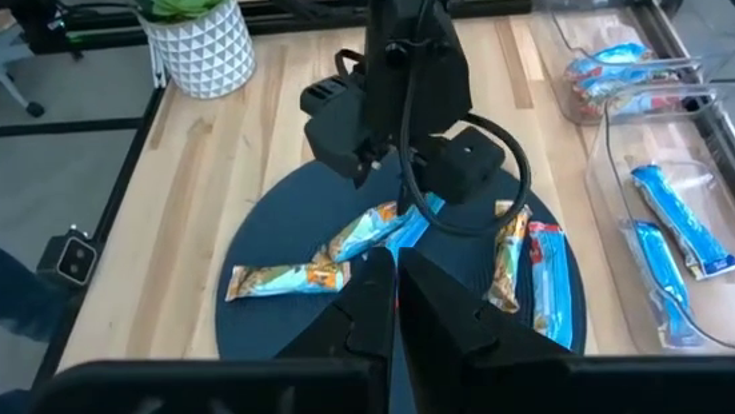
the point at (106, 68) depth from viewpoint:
82 inches
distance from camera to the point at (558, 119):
22 inches
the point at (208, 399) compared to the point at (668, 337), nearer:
the point at (208, 399)
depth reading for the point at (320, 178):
21 inches
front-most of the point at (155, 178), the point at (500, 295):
the point at (500, 295)
